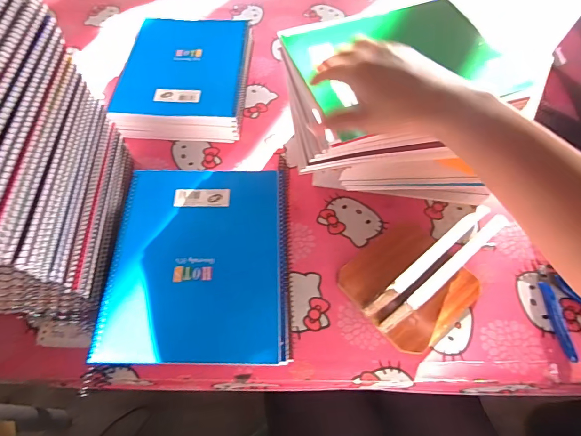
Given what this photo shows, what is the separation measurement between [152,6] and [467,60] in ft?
2.25

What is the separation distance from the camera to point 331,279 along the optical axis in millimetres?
479

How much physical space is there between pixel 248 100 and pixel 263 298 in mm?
389

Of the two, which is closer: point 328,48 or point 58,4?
point 328,48

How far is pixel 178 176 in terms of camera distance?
48.0cm

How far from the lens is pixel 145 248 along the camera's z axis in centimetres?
42.2

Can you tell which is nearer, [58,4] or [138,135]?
[138,135]

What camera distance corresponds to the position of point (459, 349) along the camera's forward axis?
17.61 inches

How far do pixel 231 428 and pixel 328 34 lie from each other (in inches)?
40.95

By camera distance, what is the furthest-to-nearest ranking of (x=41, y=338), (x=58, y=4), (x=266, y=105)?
(x=58, y=4) → (x=266, y=105) → (x=41, y=338)

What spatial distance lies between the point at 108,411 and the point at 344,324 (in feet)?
3.37

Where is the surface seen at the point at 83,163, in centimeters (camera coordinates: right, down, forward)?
(-24.4, -6.4, 39.8)

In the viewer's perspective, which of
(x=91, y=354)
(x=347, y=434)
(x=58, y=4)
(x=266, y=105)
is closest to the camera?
(x=91, y=354)

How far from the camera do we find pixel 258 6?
30.92 inches

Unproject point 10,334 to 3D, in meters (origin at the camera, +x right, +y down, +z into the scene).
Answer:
(-0.355, 0.148, 0.421)

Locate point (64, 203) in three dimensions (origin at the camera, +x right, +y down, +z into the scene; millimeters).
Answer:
(-239, -15, 355)

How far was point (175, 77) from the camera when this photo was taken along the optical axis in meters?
0.58

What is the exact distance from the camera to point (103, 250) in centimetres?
43.8

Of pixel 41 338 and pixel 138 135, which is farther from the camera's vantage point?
pixel 138 135

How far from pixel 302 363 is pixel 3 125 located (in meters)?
0.39

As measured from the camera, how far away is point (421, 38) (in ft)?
1.52

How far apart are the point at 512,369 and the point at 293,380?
25.8 cm

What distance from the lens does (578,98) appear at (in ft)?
2.21
